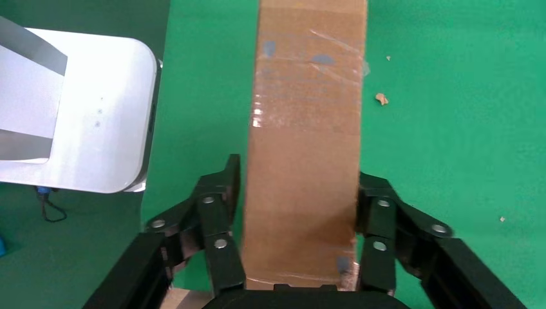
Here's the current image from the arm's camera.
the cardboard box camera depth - 12.4 centimeters
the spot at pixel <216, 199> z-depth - 11.7 centimeters
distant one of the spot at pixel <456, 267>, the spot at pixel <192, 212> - The spot at pixel <192, 212>
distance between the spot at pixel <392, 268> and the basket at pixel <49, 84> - Basket not visible
